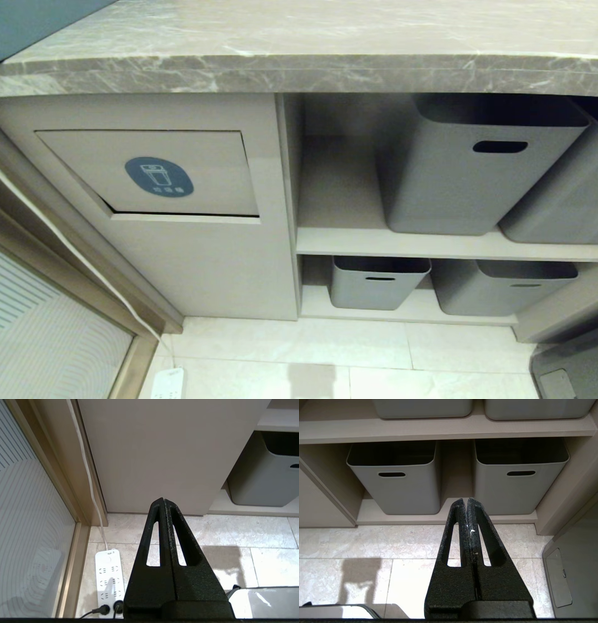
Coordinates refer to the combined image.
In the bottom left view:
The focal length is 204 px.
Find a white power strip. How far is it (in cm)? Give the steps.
Pixel: (109, 573)
Edges: (96, 585), (123, 583)
Size in the image = sqrt((123 - 96)^2 + (585 - 583)^2) = 27 px
True size: about 9.1 cm
Depth = focal length * true size / size in the image = 204 * 9.1 / 27 = 68.8 cm
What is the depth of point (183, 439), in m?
0.50
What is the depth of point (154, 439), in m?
0.50
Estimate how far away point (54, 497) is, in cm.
51.3
